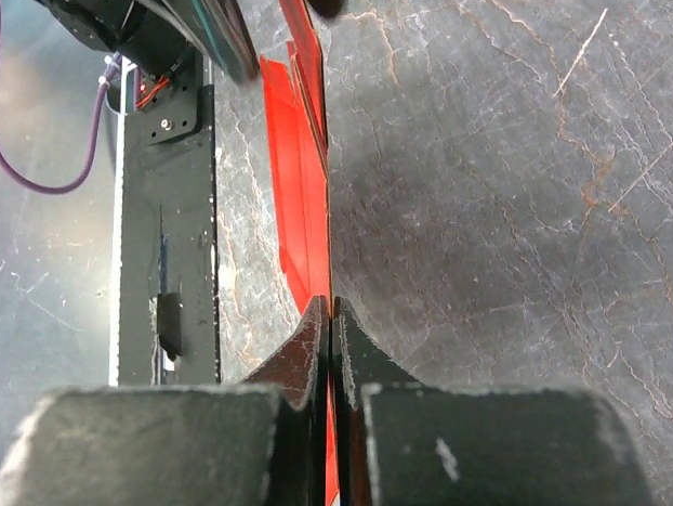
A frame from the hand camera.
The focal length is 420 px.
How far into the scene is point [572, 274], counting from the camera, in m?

0.268 metres.

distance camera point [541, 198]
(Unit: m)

0.284 metres.

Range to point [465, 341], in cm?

28.6 centimetres.

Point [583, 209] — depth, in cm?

27.2 centimetres.

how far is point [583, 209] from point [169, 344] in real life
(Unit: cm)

34.7 centimetres.

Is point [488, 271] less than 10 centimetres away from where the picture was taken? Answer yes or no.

No.

